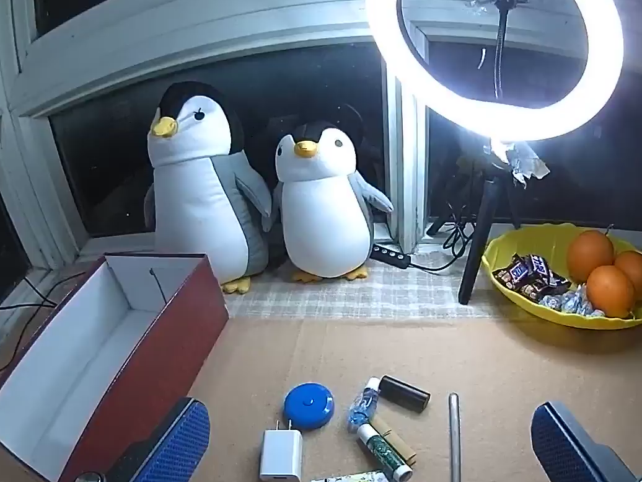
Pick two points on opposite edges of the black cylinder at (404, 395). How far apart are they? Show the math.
Actual span: about 5.5 cm
Opposite edges: (378, 384), (427, 405)
Apparent span = sqrt((427 - 378)^2 + (405 - 384)^2) = 53 px
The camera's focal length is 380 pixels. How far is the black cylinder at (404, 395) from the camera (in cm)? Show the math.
Depth = focal length * actual span / apparent span = 380 * 5.5 / 53 = 39.4 cm
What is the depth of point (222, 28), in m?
0.380
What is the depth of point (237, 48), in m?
0.417
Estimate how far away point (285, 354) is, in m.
0.437
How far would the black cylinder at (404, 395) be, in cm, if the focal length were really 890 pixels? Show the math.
Depth = focal length * actual span / apparent span = 890 * 5.5 / 53 = 92.4 cm
